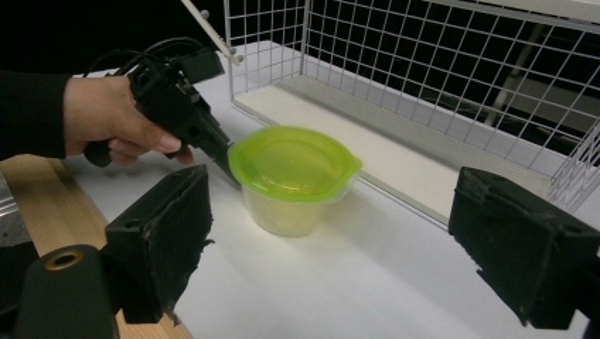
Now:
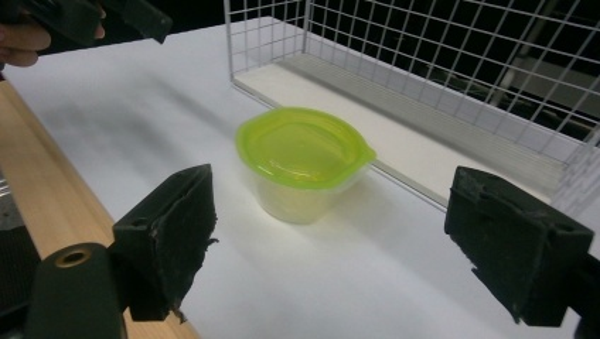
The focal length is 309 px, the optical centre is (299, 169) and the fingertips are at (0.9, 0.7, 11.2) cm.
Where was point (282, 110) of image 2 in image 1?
[275, 128]
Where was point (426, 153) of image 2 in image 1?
[418, 168]
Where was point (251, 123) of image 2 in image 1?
[245, 140]
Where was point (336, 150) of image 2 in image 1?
[325, 164]
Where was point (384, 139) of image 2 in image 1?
[376, 155]
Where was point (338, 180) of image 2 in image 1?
[328, 192]
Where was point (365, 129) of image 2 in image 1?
[359, 146]
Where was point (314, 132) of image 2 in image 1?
[308, 148]
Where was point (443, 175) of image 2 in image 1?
[434, 189]
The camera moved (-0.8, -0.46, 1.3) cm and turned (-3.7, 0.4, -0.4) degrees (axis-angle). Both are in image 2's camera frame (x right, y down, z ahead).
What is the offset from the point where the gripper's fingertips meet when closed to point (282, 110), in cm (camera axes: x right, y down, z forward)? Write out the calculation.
Same point in image 1: (275, 128)
Lens distortion: small
Corrected for the turn = (275, 128) rotated by (3.7, -0.4, 0.4) degrees = (273, 107)
Parallax in x = 273 - 282 = -9 px, too small to triangulate
Depth by eye ≈ 28.4 cm
Right of the camera = (x - centre x) · depth / focal length = (282 - 299) · 28.4 / 309 = -1.6 cm
Down from the camera = (y - centre y) · depth / focal length = (110 - 169) · 28.4 / 309 = -5.4 cm
Offset = (right, down, depth) - fingertips = (-1.6, -5.4, 28.4) - (0.9, 0.7, 11.2) = (-2.5, -6.1, 17.2) cm
If I closed now, would that point be between the fingertips? no
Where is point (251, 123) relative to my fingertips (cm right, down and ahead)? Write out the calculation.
Same point in image 1: (245, 140)
Lens distortion: small
Corrected for the turn = (245, 140) rotated by (3.7, -0.4, 0.4) degrees = (243, 119)
Parallax in x = 243 - 251 = -8 px, too small to triangulate
Depth by eye ≈ 26.4 cm
Right of the camera = (x - centre x) · depth / focal length = (251 - 299) · 26.4 / 309 = -4.1 cm
Down from the camera = (y - centre y) · depth / focal length = (123 - 169) · 26.4 / 309 = -3.9 cm
Offset = (right, down, depth) - fingertips = (-4.1, -3.9, 26.4) - (0.9, 0.7, 11.2) = (-5.0, -4.6, 15.2) cm
If I closed now, would that point be between the fingertips? no
